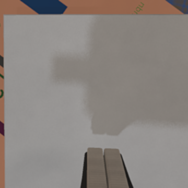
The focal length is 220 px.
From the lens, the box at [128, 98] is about 13.3cm away.
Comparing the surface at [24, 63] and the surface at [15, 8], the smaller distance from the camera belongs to the surface at [24, 63].
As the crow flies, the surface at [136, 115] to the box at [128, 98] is 1.1cm.
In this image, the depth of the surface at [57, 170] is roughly 13.6cm.
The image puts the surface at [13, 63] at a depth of 13.2cm.
